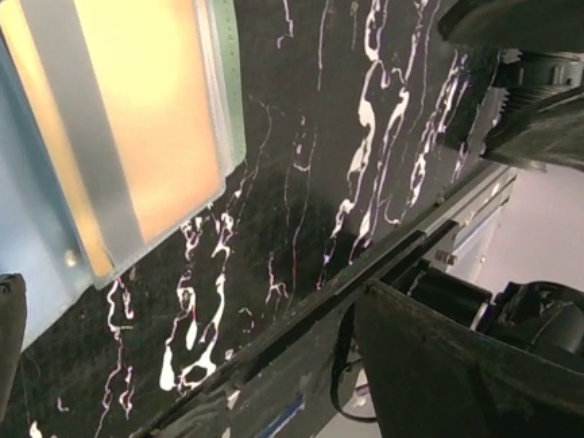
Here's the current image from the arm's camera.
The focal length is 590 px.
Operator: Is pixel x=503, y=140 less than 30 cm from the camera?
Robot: yes
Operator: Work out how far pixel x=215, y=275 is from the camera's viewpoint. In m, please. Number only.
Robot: 0.250
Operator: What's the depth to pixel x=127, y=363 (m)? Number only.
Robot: 0.218
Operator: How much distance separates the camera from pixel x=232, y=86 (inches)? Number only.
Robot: 7.6
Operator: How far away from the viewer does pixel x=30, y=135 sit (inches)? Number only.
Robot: 5.3
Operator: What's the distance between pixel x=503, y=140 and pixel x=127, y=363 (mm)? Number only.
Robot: 153
